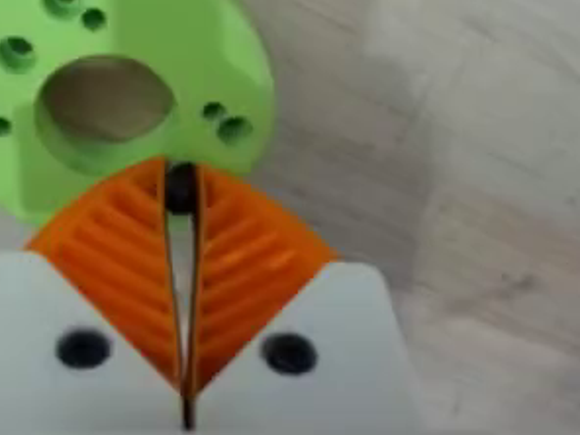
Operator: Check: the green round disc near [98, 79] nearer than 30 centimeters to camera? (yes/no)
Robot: yes
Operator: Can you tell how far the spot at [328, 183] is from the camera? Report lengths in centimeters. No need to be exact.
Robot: About 23 centimeters.
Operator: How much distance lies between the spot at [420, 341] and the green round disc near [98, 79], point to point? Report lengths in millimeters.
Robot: Around 160 millimeters.
